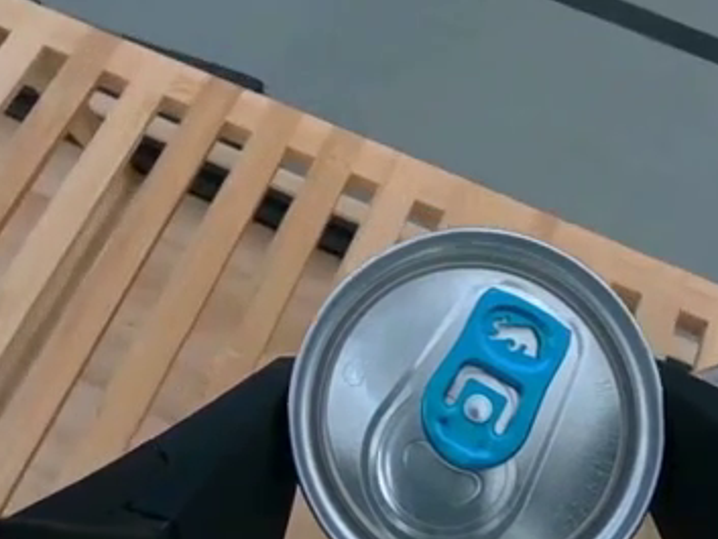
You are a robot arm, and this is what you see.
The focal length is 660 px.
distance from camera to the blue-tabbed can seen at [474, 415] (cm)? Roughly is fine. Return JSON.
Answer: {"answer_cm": 9}
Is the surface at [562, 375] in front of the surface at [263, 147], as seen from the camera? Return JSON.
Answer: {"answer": true}
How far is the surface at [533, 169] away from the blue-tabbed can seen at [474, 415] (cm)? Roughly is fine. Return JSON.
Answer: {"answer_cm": 140}
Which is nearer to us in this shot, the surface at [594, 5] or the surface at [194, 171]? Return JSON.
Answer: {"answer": "surface at [194, 171]"}
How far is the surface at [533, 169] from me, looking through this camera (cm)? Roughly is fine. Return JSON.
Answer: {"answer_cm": 142}
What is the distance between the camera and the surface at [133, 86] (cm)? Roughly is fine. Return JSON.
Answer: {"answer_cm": 27}
